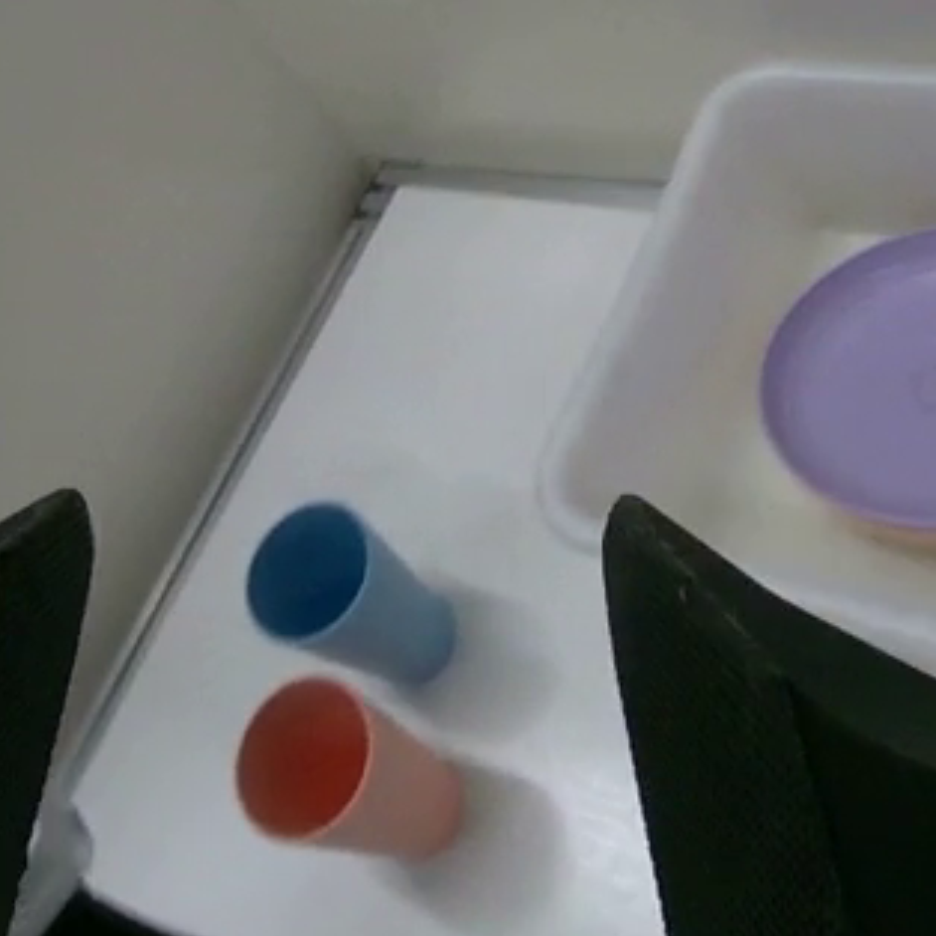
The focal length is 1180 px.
If the picture loses rows of pixels from its bottom, does the blue cup near (326, 588) outlast the red cup near (335, 746)?
Yes.
If the blue cup near (326, 588) gets towed away from the middle of the image, which side goes last, right or left?
Right.
If the photo were rotated 90 degrees clockwise, which would be further right: the blue cup near (326, 588) or the red cup near (335, 746)?
The blue cup.
